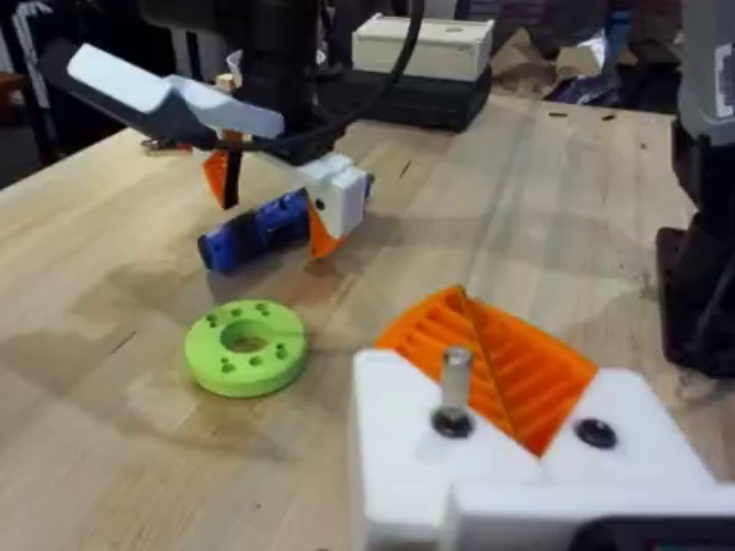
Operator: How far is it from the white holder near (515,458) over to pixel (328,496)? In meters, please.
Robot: Around 0.239 meters.
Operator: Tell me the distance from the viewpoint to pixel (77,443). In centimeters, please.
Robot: It's about 34.3 centimeters away.
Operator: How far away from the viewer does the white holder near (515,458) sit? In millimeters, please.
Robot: Approximately 106 millimeters.
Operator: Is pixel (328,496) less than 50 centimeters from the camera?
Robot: Yes
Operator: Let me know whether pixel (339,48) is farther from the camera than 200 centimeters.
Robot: No
